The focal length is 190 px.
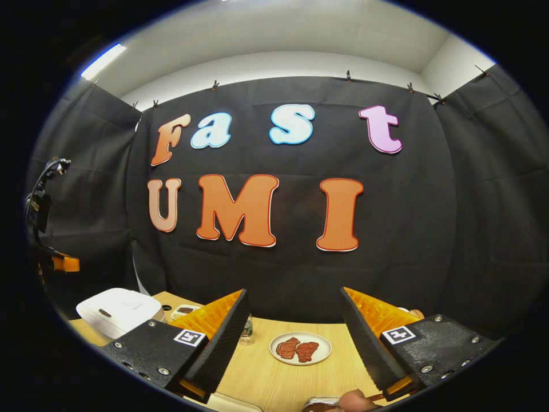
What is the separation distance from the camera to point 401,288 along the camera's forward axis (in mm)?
590

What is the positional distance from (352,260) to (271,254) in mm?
327

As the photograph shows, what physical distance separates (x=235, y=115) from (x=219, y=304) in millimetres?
907

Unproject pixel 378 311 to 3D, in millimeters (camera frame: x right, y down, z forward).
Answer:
(64, 76, 84)

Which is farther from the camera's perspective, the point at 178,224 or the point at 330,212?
the point at 178,224

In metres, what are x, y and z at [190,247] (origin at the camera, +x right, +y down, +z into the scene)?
(-0.401, 0.217, 0.784)

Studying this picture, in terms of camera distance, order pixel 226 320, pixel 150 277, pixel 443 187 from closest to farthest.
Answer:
pixel 226 320 < pixel 443 187 < pixel 150 277

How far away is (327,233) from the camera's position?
0.681 meters

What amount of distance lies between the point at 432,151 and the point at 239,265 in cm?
108.7

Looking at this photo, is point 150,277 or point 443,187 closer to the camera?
point 443,187

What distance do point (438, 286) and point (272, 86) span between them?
141.8 centimetres

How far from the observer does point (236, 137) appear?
0.777m

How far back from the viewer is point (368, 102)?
27.01 inches

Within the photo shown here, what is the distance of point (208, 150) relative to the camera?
31.47 inches

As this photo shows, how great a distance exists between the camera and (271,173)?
73.4 centimetres

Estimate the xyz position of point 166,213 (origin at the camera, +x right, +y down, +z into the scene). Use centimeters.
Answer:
(-55.8, 3.8, 82.7)

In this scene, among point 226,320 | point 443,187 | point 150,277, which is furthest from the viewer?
point 150,277

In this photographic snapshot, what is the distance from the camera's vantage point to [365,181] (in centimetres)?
66.8

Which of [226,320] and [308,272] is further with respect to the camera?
[308,272]

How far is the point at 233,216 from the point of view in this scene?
29.41 inches

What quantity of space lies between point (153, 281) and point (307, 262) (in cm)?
92.1

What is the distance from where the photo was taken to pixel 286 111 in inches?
29.27

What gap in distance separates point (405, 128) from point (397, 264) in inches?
28.45
